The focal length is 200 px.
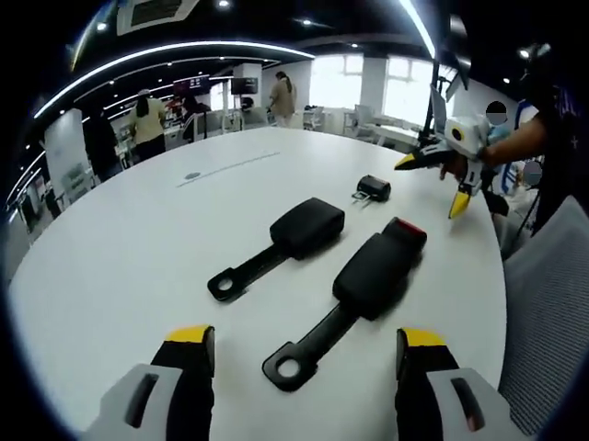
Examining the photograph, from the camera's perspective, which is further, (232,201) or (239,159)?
(239,159)

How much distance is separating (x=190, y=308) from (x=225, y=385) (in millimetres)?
79

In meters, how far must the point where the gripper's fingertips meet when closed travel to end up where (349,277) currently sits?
0.055

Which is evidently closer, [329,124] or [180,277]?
[180,277]

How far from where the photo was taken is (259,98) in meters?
4.169

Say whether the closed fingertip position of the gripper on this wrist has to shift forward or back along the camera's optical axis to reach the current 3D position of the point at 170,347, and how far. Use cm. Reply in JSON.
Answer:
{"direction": "back", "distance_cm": 5.0}

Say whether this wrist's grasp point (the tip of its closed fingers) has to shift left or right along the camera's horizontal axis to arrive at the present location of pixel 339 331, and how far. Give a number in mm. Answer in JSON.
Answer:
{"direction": "right", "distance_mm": 25}

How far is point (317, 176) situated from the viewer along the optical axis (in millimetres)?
383

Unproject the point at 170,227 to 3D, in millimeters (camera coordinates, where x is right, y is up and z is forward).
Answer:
(-196, 10, 241)

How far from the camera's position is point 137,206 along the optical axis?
29.4 centimetres

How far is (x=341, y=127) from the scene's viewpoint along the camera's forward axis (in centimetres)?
346.7

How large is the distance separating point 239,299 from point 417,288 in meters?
0.177

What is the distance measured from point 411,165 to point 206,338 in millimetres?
365

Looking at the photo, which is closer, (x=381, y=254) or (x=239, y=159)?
(x=381, y=254)

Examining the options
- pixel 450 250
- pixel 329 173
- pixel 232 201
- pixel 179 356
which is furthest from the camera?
pixel 329 173

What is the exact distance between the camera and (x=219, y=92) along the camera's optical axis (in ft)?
12.007

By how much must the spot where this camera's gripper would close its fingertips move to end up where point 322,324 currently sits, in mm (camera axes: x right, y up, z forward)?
(12, -14, 27)

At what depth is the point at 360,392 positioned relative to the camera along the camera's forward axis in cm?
10.1

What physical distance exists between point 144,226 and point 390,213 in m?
0.402

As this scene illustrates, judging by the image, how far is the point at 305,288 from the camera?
0.578 ft

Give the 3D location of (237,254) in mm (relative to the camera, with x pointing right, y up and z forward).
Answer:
(-72, -23, 206)

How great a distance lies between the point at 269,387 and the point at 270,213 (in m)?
0.216

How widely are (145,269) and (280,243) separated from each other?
172 millimetres

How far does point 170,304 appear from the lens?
0.148 m

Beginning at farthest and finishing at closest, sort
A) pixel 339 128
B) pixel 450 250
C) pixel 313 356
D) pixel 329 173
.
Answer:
pixel 339 128 → pixel 329 173 → pixel 450 250 → pixel 313 356

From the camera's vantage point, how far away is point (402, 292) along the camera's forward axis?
0.171 m

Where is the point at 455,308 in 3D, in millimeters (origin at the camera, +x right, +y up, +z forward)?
(162, -79, 149)
